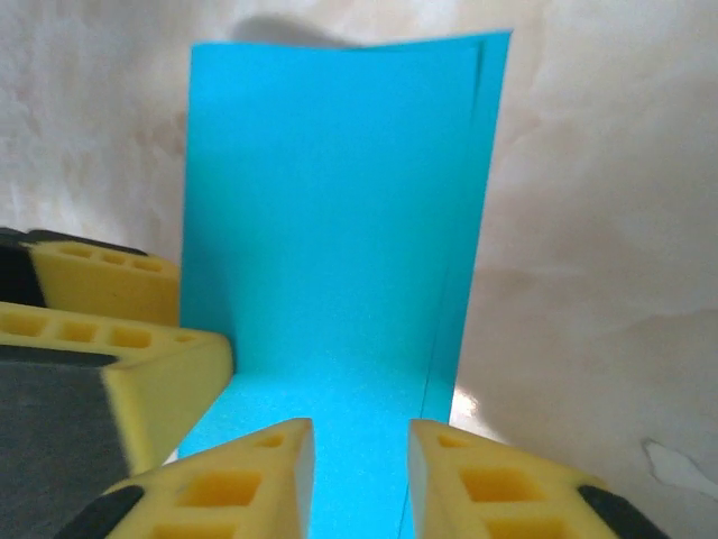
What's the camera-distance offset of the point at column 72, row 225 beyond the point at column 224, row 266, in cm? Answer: 12.1 cm.
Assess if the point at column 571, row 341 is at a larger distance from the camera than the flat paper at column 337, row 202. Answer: No.
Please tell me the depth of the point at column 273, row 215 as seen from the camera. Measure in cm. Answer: 12.5 cm.
